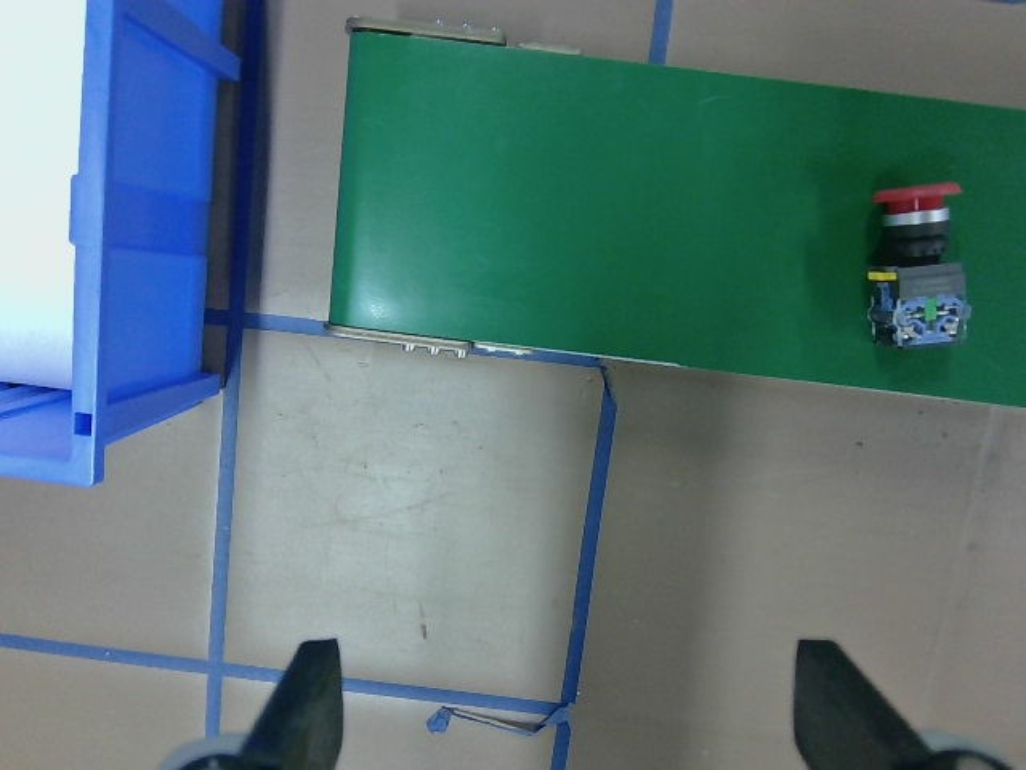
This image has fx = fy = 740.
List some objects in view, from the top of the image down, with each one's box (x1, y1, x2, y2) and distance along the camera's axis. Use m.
- blue plastic bin: [0, 0, 239, 486], 0.368 m
- green conveyor belt: [330, 32, 1026, 406], 0.385 m
- red emergency stop button: [872, 181, 962, 215], 0.373 m

